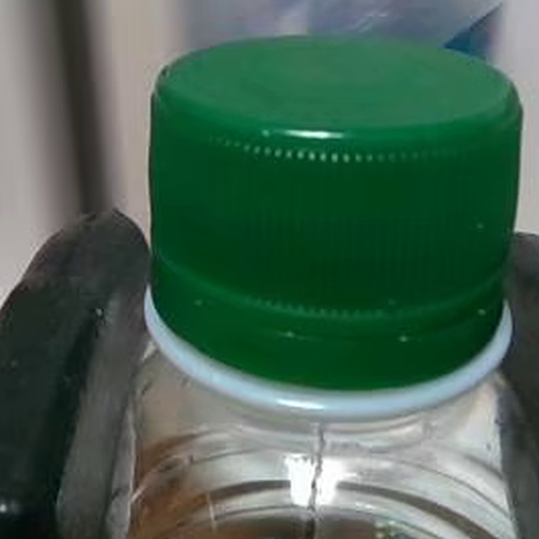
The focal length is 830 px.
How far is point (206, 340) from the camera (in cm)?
6.9
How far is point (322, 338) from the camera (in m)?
0.06
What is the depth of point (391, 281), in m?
0.06
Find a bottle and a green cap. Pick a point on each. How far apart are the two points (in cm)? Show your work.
Bottle: pixel (271, 228), depth ≈ 6.2 cm
Green cap: pixel (334, 173), depth ≈ 5.9 cm
Offset in the image plane ≈ 0.6 cm
Depth offset = 6.2 - 5.9 = 0.3 cm
Distance = sqrt(offset in the image plane^2 + depth offset^2) = sqrt(0.6^2 + 0.3^2) = 0.7 cm
